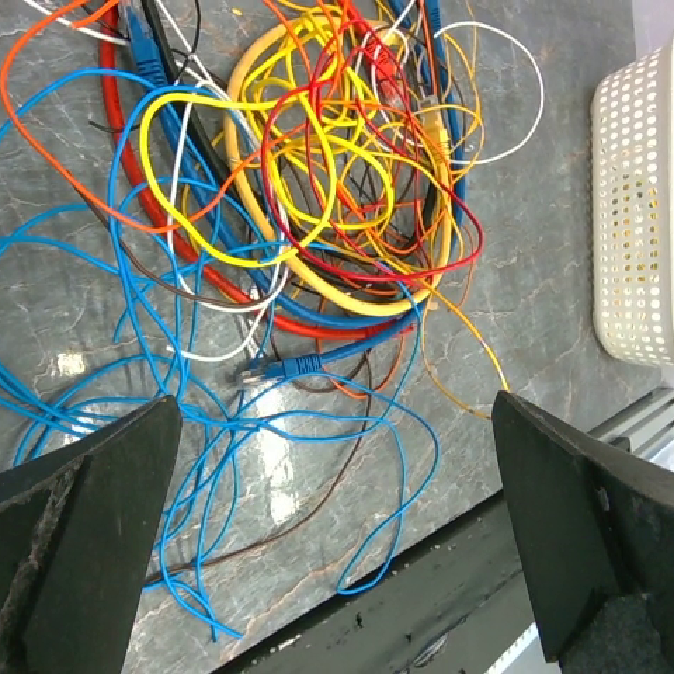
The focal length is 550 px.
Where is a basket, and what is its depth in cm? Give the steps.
Location: (662, 129)
Edges: (660, 50), (666, 366)
Apparent size = sqrt((666 - 660)^2 + (366 - 50)^2) = 316 px
Actual size ≈ 29.7 cm
Distance = focal length * actual size / apparent size = 550 * 29.7 / 316 = 51.7 cm
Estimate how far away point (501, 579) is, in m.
0.427
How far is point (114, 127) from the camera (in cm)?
22.7
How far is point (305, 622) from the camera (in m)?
0.296
